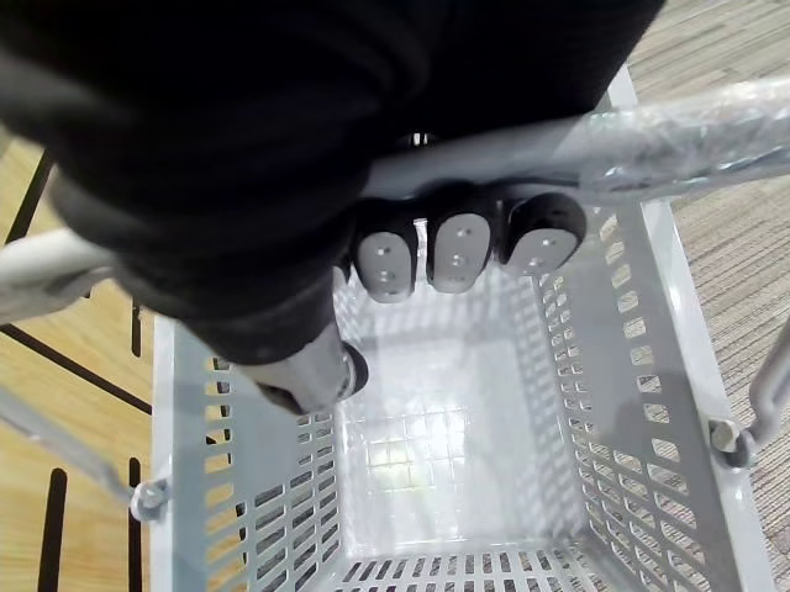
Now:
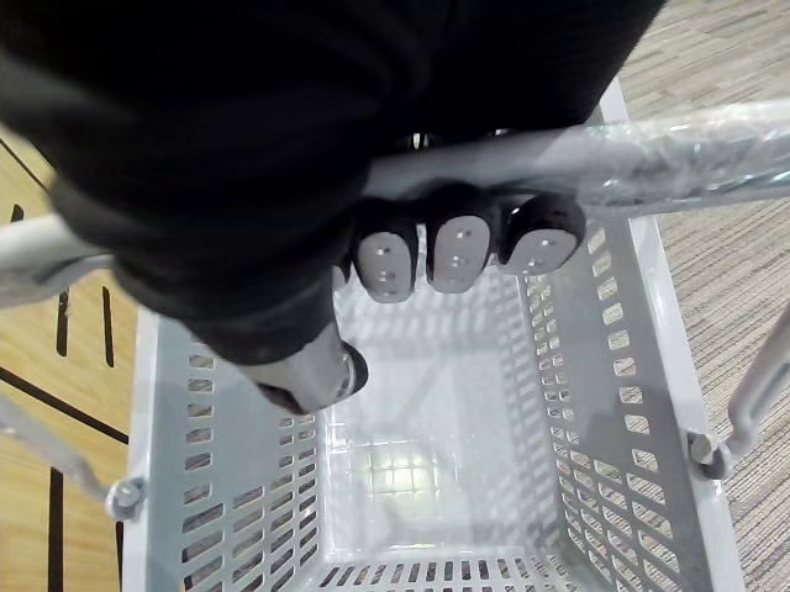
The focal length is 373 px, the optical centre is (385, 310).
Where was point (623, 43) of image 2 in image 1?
on the gripper
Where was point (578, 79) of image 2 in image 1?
on the gripper
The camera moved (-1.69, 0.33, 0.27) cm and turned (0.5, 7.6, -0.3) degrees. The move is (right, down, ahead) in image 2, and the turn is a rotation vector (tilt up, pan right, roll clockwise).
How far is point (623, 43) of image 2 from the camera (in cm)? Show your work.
Match in image 1: it moves with the camera, so can't triangulate
Depth by eye ≈ 6.2 cm
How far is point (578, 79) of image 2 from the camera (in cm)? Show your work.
Match in image 1: it moves with the camera, so can't triangulate
Depth by eye ≈ 6.7 cm
